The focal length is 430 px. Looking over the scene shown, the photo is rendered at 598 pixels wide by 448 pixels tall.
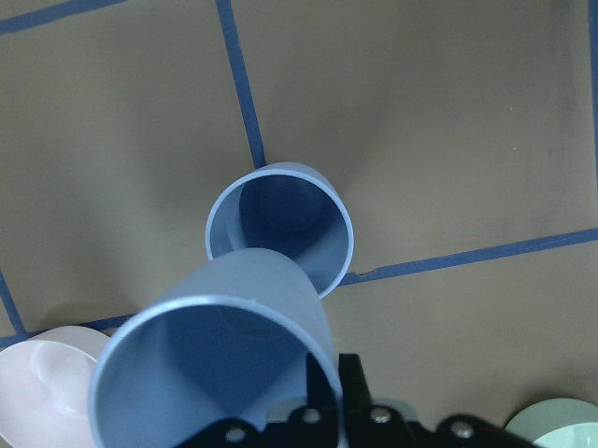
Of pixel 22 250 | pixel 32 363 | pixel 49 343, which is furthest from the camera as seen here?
pixel 32 363

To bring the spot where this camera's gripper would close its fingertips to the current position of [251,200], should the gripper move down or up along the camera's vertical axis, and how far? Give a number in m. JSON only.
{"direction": "up", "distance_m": 0.075}

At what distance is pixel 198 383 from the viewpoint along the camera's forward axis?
0.639 feet

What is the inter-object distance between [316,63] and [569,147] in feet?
0.615

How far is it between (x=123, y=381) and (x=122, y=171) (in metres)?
0.208

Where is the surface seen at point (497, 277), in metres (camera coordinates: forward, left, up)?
(0.334, -0.151, -0.041)

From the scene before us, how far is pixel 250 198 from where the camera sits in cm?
31.7

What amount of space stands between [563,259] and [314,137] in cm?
20.9

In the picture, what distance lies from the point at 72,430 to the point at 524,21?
0.477 metres

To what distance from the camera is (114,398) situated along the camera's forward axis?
5.94 inches

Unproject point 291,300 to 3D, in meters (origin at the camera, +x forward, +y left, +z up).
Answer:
(0.157, 0.004, -0.028)

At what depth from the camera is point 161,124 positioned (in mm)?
317

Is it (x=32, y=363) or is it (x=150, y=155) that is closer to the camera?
(x=150, y=155)

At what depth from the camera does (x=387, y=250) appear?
0.333 metres

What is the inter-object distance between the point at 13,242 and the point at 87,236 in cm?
6.3

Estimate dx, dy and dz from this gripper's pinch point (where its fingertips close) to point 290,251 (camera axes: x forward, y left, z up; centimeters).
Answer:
(15.4, 2.0, 3.8)

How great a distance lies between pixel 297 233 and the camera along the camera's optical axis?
0.329 metres

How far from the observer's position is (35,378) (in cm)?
37.8

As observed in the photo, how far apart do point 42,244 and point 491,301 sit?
359 mm

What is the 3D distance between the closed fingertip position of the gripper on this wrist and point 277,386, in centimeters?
4.6

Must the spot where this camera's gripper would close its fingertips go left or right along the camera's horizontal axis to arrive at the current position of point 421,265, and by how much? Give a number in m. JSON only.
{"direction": "right", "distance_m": 0.081}

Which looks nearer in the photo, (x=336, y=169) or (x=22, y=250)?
(x=336, y=169)

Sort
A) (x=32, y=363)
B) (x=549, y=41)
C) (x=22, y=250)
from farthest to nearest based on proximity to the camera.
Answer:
1. (x=32, y=363)
2. (x=22, y=250)
3. (x=549, y=41)

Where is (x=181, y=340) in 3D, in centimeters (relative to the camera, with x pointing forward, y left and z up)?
(20.1, 5.5, -5.4)

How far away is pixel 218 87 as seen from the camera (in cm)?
30.8

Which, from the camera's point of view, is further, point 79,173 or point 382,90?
point 79,173

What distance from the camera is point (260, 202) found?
0.325 m
